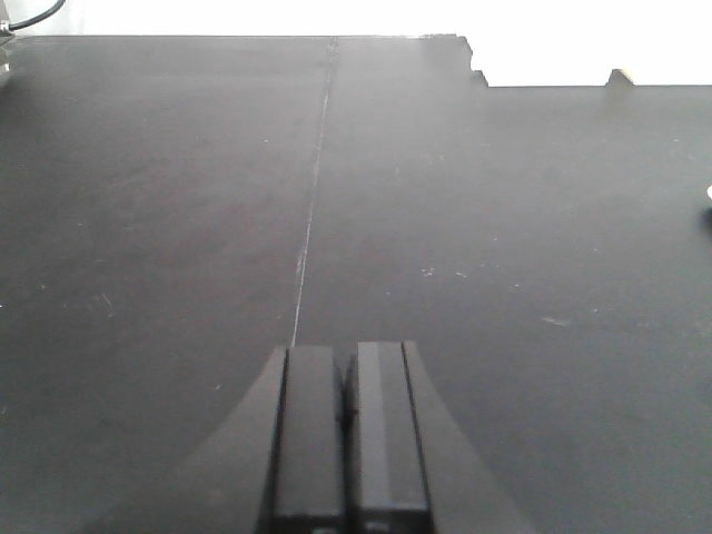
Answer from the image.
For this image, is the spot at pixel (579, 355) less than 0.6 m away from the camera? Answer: Yes.
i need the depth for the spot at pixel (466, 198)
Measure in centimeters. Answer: 41.7
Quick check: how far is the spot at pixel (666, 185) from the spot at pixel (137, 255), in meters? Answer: 0.396
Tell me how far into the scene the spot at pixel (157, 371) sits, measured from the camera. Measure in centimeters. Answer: 28.5
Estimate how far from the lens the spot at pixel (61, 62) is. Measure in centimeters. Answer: 68.1
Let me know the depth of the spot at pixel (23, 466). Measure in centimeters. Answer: 24.2
